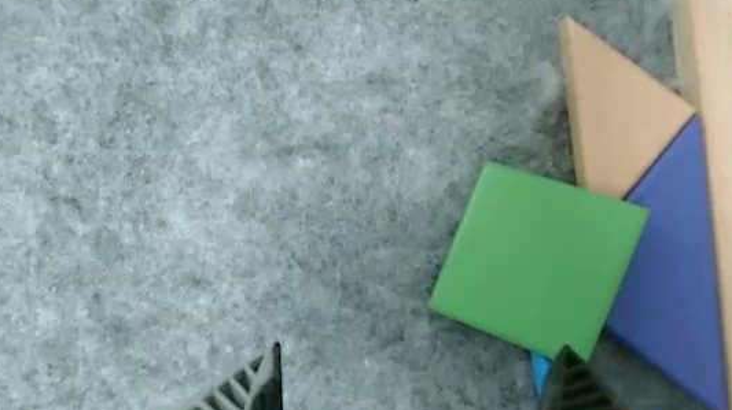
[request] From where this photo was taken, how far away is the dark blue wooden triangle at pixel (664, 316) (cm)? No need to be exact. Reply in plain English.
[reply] From the lens, the dark blue wooden triangle at pixel (664, 316) is about 13 cm away.
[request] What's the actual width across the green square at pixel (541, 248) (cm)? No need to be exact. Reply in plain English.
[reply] From the image, the width of the green square at pixel (541, 248) is estimated at 3 cm.
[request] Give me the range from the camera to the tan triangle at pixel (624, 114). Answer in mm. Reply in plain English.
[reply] From the viewpoint of this photo, the tan triangle at pixel (624, 114) is 135 mm away.
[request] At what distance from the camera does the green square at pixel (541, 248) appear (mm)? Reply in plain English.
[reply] The camera sees the green square at pixel (541, 248) at a depth of 129 mm.
